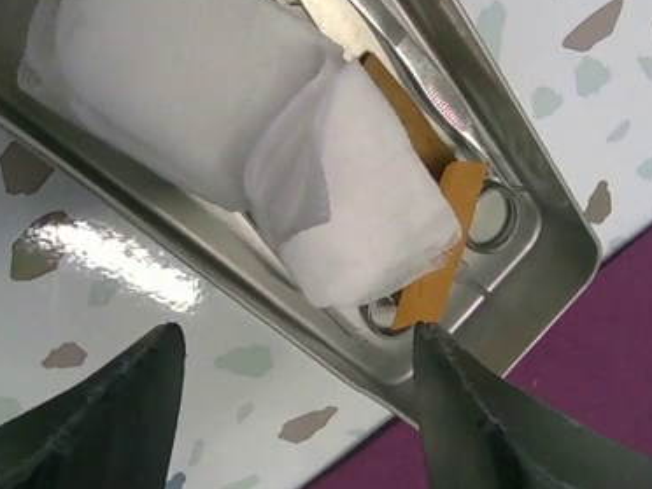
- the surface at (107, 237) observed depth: 174 mm
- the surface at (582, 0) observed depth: 213 mm
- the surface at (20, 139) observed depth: 152 mm
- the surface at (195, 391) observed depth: 210 mm
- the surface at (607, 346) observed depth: 308 mm
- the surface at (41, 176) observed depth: 159 mm
